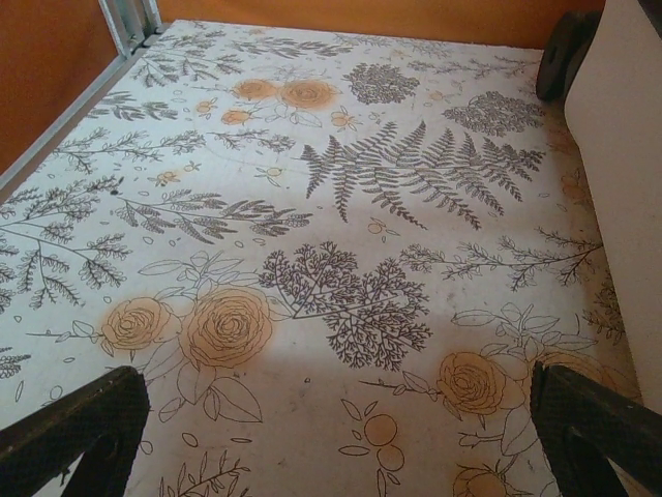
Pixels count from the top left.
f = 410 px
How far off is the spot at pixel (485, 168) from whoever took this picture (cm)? 24.9cm
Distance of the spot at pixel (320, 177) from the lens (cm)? 24.1cm
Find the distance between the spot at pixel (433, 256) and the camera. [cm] 20.4cm
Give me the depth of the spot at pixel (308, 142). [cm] 26.2cm
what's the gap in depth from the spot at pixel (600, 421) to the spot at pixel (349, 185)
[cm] 16.6cm
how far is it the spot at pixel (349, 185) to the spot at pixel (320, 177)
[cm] 1.8cm
